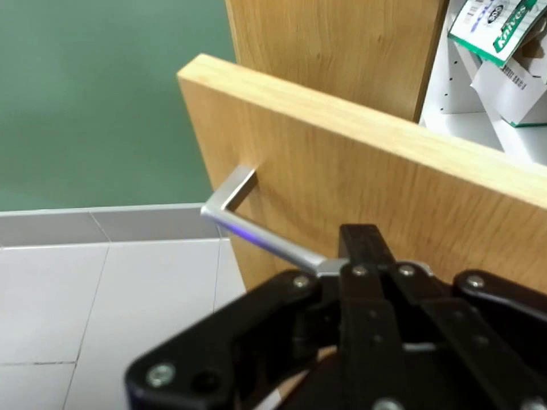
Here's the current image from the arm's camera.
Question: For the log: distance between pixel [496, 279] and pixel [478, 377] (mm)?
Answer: 51 millimetres

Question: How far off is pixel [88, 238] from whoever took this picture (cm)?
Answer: 124.8 centimetres

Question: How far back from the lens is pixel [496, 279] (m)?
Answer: 0.120 metres

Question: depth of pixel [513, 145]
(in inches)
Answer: 18.3 inches

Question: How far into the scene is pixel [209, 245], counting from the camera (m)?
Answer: 1.272 metres

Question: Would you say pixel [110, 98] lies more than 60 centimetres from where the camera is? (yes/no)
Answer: yes

